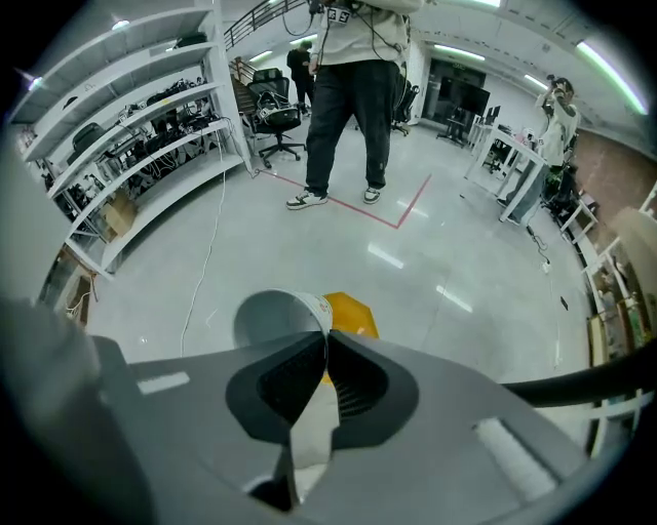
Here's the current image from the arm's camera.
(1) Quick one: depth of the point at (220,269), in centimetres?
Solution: 79.2cm
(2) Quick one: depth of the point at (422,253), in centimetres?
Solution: 84.2cm
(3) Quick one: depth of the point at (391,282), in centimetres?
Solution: 74.1cm
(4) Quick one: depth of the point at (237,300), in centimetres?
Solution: 68.7cm
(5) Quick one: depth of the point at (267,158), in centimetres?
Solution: 175.6cm
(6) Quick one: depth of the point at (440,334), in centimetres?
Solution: 57.6cm
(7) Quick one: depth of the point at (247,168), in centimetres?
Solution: 145.7cm
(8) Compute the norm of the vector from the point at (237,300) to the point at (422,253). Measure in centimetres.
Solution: 104.7cm
